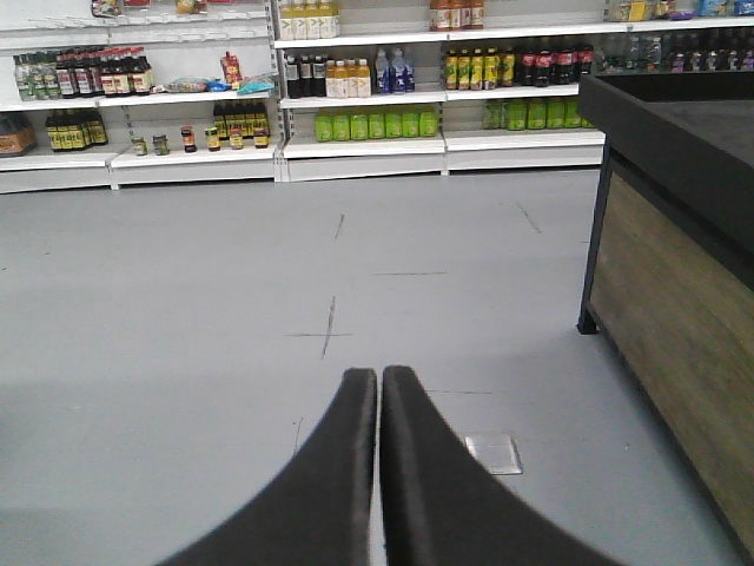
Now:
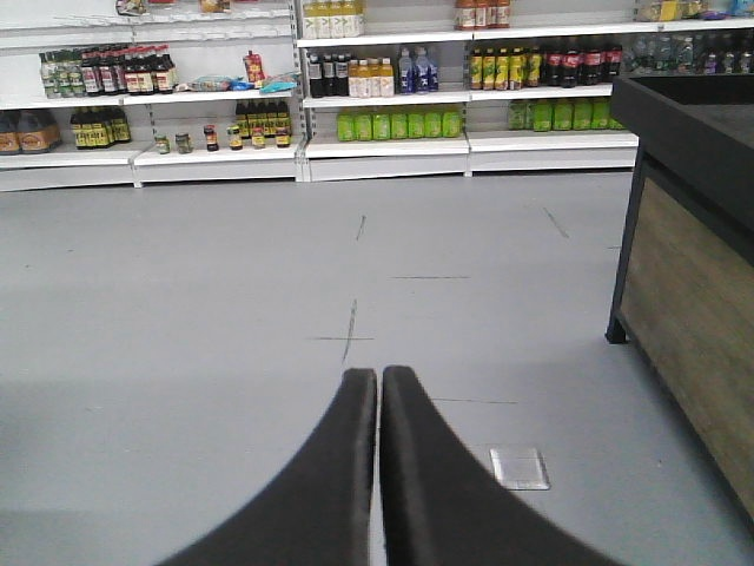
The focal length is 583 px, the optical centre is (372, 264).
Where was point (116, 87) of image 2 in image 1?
[91, 89]
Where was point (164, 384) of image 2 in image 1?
[145, 383]
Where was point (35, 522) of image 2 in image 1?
[18, 520]
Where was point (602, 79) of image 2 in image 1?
[574, 79]
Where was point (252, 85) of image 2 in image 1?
[230, 86]
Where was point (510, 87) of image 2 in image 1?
[485, 87]
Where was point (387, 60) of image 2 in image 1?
[363, 61]
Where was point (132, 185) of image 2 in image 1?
[109, 187]
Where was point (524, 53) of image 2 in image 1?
[498, 54]
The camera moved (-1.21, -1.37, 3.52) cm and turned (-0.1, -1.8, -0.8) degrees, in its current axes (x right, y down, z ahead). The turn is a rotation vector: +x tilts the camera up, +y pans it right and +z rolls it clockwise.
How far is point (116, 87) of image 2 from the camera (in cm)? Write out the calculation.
Match in image 1: (91, 89)
Lens distortion: small
Without the rotation = (91, 89) rotated by (0.1, 1.8, 0.8) degrees = (116, 87)
Shift in x = 116 − 116 = 0 px, too small to triangulate
Depth by eye ≈ 324.2 cm
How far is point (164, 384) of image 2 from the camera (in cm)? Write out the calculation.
Match in image 1: (145, 383)
Lens distortion: small
Without the rotation = (145, 383) rotated by (0.1, 1.8, 0.8) degrees = (164, 378)
Shift in y = 378 − 384 = -6 px, too small to triangulate
Depth by eye ≈ 165.7 cm
